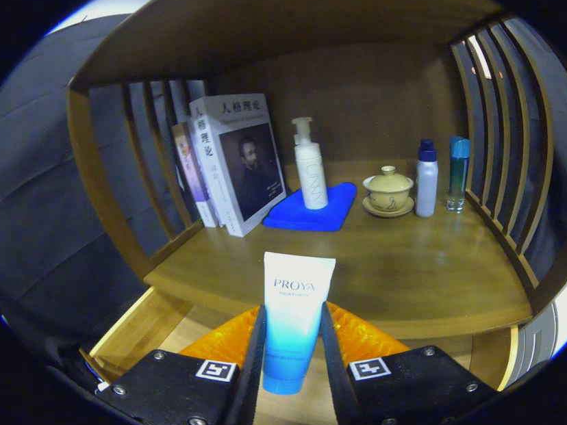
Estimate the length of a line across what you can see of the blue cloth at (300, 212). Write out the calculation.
True size ≈ 15.3 cm
Edge pixels: (265, 218), (351, 204)
Size in pixels = sqrt((351 - 265)^2 + (218 - 204)^2) = 87 px
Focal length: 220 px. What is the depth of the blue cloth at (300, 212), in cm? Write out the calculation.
Distance from the camera = focal length * true size / size in pixels = 220 * 15.3 / 87 = 38.7 cm
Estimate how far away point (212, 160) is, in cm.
32.1
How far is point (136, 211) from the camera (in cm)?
34.2
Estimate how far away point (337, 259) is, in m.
0.28
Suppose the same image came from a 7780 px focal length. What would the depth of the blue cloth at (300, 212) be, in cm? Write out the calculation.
Distance from the camera = focal length * true size / size in pixels = 7780 * 15.3 / 87 = 1368.2 cm
